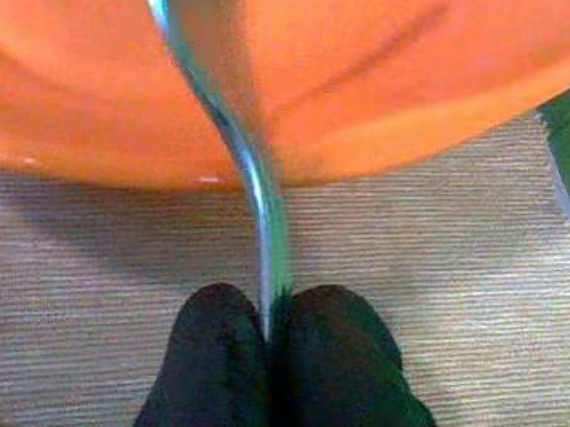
distant one of point 464,34, point 310,153 = point 464,34
point 34,400 depth from viewpoint (centimeters) = 12.3
distance point 496,411 to point 225,307 (centimeters) = 9.6
closer one (point 225,307, point 496,411) = point 225,307
distance from camera to point 443,47 (centimeters) = 15.7
depth reading for point 546,426 (centimeters) = 15.7
